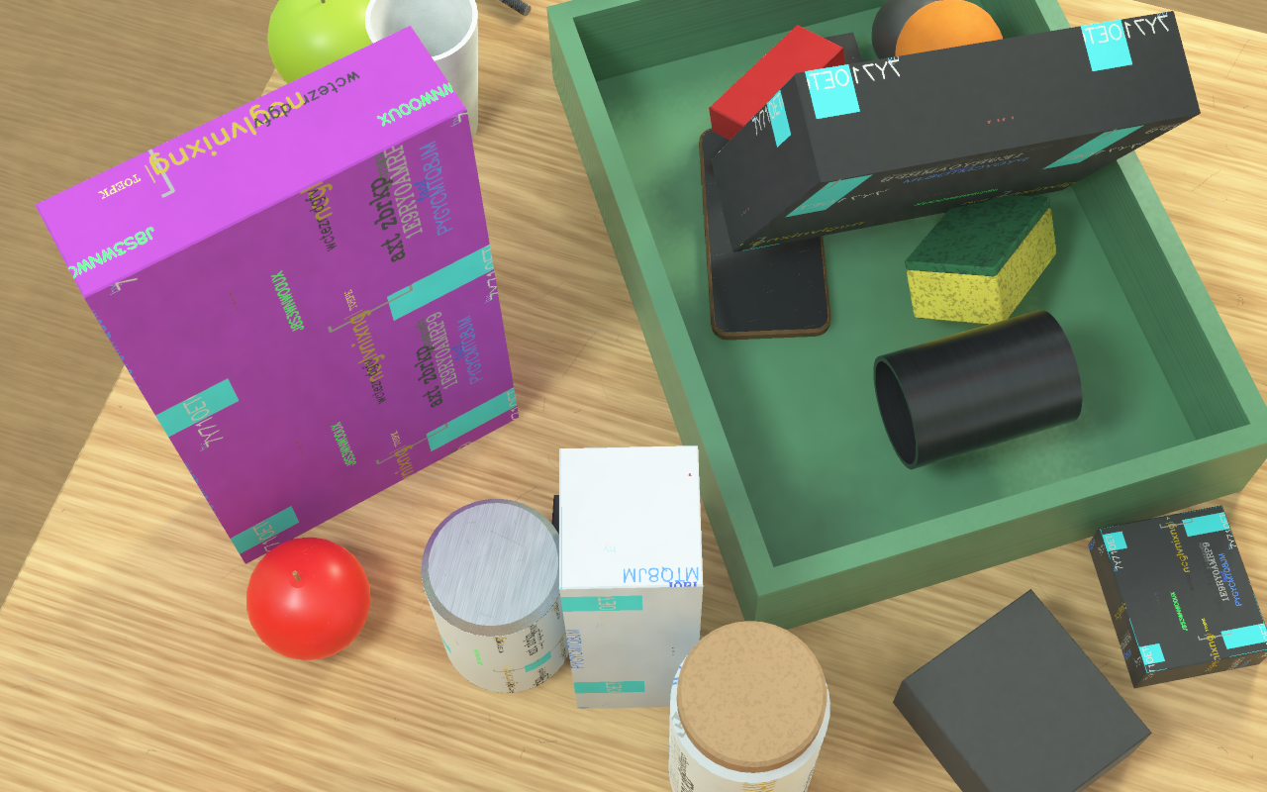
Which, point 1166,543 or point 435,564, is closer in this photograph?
point 435,564

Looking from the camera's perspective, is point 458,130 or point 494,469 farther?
point 494,469

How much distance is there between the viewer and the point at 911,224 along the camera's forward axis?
110.6 cm

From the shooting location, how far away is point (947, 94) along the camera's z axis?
2.973 feet

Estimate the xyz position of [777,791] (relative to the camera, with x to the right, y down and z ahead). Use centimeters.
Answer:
(6.9, 19.0, 85.1)

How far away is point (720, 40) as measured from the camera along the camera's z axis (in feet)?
3.794

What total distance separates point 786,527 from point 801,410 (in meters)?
0.075

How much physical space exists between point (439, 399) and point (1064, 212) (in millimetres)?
414

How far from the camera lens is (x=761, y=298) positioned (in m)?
1.075

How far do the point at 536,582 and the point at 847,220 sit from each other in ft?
0.944

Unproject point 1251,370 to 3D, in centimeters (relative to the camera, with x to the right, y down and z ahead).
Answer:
(37.0, -1.5, 106.3)

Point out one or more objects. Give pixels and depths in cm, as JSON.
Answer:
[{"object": "jar", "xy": [747, 712], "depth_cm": 82.0}]

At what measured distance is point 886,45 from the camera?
1118 millimetres

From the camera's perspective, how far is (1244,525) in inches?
40.17

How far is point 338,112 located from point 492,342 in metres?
0.218

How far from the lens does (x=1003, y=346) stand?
96.3 centimetres

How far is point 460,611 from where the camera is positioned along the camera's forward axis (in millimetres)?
888
